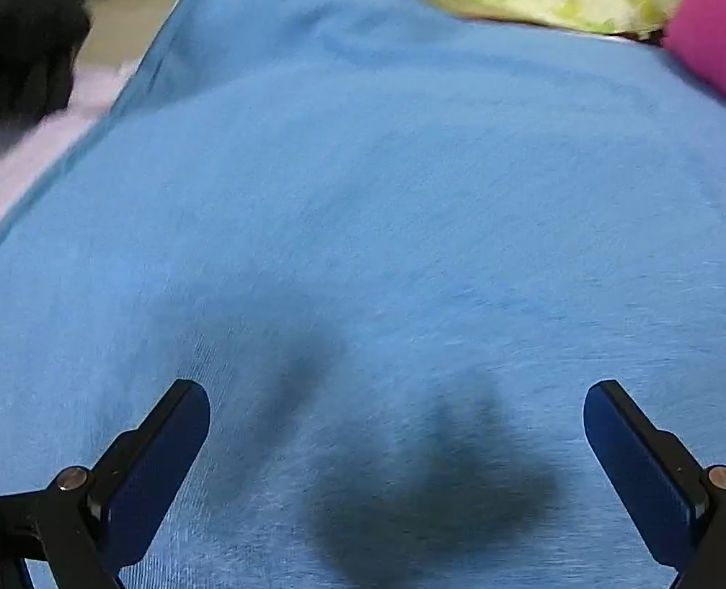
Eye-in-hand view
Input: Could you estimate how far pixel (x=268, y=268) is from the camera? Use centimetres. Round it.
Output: It's 22 centimetres away.
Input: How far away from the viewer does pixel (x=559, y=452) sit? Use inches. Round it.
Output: Depth: 6 inches.
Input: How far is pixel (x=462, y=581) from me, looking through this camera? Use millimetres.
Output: The camera is 121 millimetres from pixel (x=462, y=581).
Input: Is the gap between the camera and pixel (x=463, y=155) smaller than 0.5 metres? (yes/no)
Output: yes
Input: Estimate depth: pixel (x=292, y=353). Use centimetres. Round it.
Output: I'd estimate 19 centimetres.
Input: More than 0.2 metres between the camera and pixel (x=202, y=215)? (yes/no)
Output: yes
